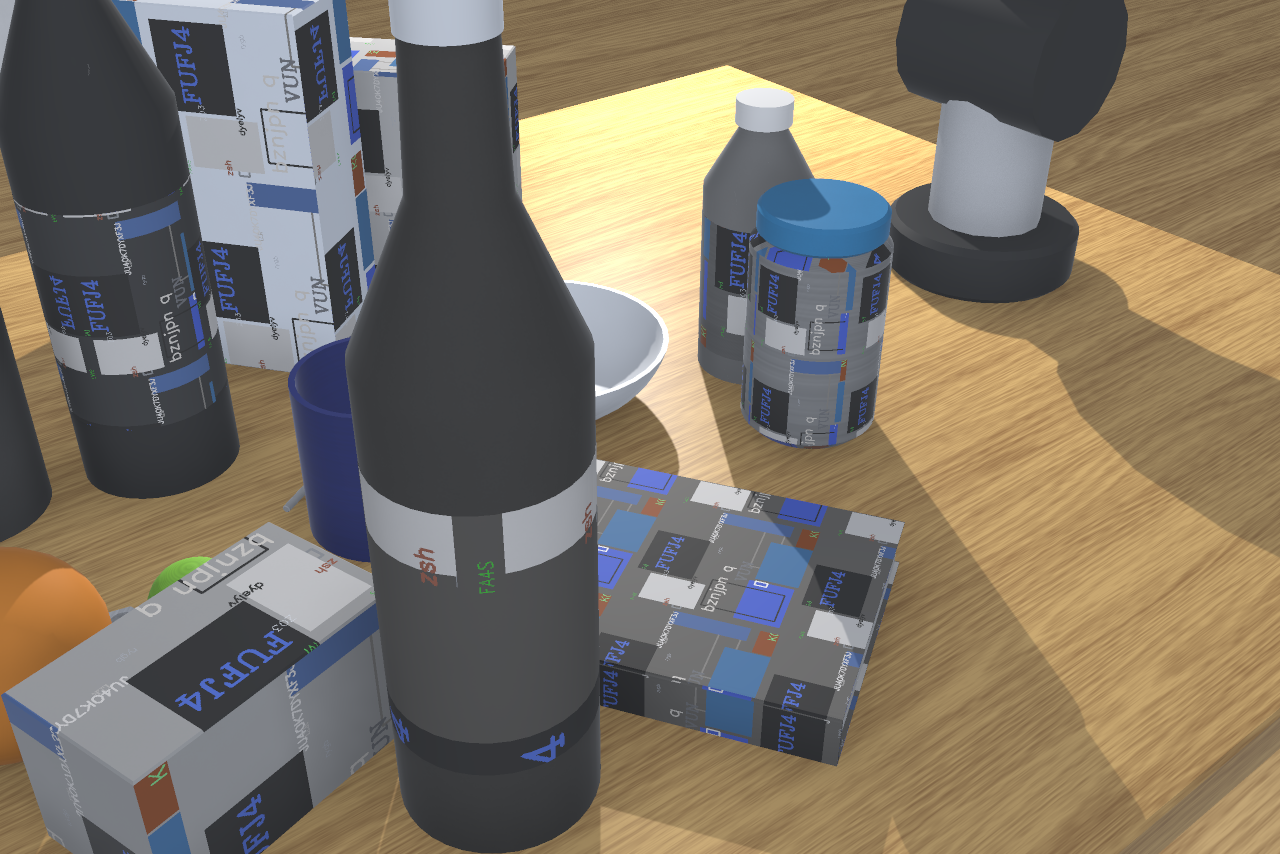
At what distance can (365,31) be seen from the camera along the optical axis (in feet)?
14.44

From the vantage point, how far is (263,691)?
1.505 feet

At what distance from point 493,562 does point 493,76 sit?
0.475 feet

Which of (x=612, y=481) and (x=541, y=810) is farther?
(x=612, y=481)

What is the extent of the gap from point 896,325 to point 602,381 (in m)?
0.19

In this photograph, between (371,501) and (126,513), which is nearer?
(371,501)

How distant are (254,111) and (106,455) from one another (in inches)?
7.30

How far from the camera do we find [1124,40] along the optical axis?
80.1cm

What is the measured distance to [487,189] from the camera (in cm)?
37.6

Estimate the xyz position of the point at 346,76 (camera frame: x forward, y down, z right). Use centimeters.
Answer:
(71.6, -18.4, -15.4)

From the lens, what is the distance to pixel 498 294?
383 millimetres

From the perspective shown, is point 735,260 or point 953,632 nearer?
point 953,632

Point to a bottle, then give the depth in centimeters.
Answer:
(477, 463), 39.6 centimeters

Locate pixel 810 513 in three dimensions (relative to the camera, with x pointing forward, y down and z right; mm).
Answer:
(619, 39, 77)

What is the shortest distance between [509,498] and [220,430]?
32.0 centimetres

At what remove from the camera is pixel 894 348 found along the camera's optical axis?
0.80 metres

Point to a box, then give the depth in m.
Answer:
(210, 706), 0.449 m

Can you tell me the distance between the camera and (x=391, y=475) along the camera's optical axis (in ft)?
1.33

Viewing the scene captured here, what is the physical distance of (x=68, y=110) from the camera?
0.56m
